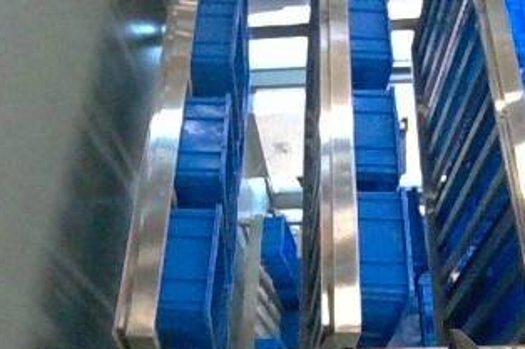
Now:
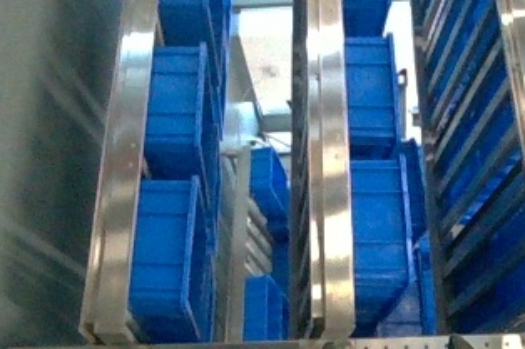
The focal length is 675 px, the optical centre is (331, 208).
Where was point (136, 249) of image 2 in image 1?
[165, 266]
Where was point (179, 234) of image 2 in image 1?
[204, 255]
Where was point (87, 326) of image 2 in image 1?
[119, 331]
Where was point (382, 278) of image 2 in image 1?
[385, 292]
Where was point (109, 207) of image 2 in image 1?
[143, 226]
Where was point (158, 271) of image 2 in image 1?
[184, 285]
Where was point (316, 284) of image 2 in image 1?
[326, 295]
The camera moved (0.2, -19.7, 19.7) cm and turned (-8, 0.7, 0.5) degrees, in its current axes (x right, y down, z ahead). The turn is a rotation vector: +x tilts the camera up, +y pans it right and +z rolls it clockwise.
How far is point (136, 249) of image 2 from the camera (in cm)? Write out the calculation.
In image 1: (165, 266)
Lens distortion: small
With the camera's turn undone = (165, 266) rotated by (8, -0.7, -0.5) degrees = (157, 173)
Parallax in y = 173 - 249 = -76 px
Pixels from centre = 173 - 208 = -35 px
Depth = (focal length * move down - pixels from centre * move ahead) / parallax = (675 * (-19.7) - (-35) * 19.7) / (-76) = (-13297.5 - (-689.5)) / (-76) = -12608 / (-76) = 165.9 cm
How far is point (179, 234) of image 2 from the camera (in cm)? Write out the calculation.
In image 1: (204, 255)
Lens distortion: small
With the camera's turn undone = (204, 255) rotated by (8, -0.7, -0.5) degrees = (195, 162)
Parallax in y = 162 - 234 = -72 px
Pixels from centre = 162 - 208 = -46 px
Depth = (focal length * move down - pixels from centre * move ahead) / parallax = (675 * (-19.7) - (-46) * 19.7) / (-72) = (-13297.5 - (-906.2)) / (-72) = -12391.3 / (-72) = 172.1 cm
